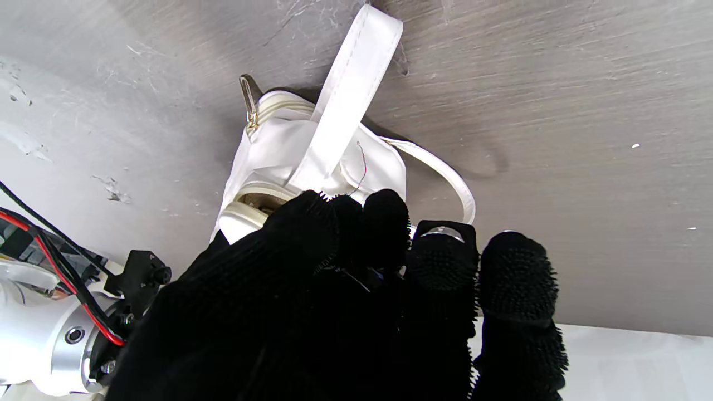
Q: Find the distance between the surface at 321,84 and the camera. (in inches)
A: 8.6 in
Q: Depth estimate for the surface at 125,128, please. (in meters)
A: 0.325 m
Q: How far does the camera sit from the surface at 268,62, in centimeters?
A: 21.4 cm
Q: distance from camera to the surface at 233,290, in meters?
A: 0.074 m
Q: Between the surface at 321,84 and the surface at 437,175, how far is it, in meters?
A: 0.126 m
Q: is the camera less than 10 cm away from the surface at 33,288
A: No
